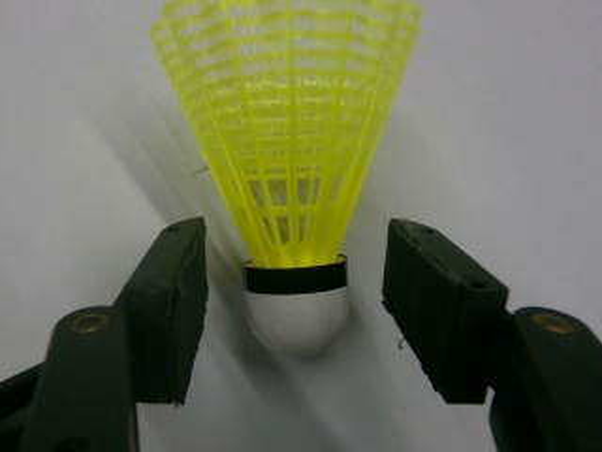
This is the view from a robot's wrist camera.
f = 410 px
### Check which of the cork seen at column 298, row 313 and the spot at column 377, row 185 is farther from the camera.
spot at column 377, row 185

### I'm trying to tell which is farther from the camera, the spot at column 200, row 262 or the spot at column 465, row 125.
spot at column 465, row 125

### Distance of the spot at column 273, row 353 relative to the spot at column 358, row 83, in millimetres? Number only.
73

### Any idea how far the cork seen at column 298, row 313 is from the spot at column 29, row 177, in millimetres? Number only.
87

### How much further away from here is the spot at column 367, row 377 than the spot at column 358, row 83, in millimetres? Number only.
35

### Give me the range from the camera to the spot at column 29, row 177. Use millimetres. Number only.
111

